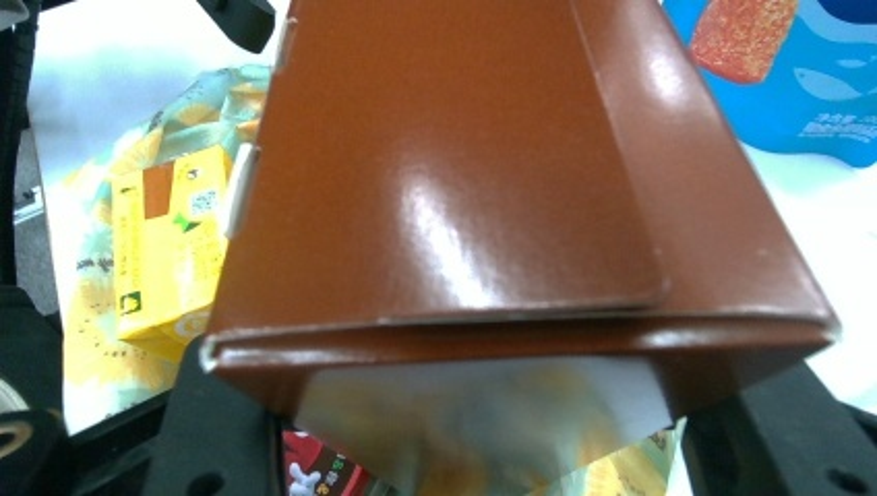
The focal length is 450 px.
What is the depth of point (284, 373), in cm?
4.9
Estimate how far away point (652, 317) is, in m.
0.048
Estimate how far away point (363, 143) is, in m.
0.060
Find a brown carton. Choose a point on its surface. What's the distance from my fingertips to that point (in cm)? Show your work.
Where the fingertips would meet: at (472, 273), depth: about 11.2 cm
Brown carton: at (487, 187), depth: about 5.5 cm
Ahead = object depth - fingertip depth = 5.5 - 11.2 = -5.7 cm
Right of the fingertips: about -0.3 cm
Down from the fingertips: about -1.4 cm
Straight-line distance = sqrt(ahead^2 + right^2 + down^2) = sqrt((-5.7)^2 + (-0.3)^2 + (-1.4)^2) = 5.9 cm
